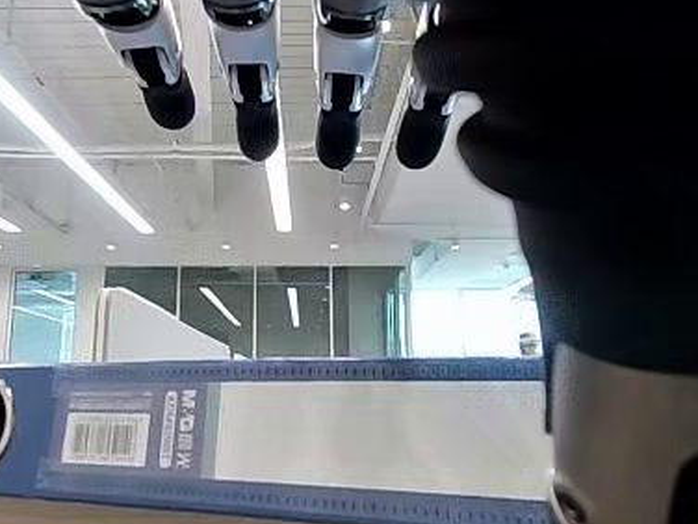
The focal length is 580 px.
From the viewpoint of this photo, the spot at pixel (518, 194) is 7 cm away.
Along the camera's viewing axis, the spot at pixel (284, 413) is 16 cm out.
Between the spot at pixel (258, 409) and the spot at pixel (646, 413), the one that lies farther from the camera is the spot at pixel (258, 409).
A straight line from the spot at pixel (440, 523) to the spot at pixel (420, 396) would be 3 cm long.
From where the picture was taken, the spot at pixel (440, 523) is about 15 cm away.
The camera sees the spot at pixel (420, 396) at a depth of 16 cm.
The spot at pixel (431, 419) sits 15 cm from the camera.
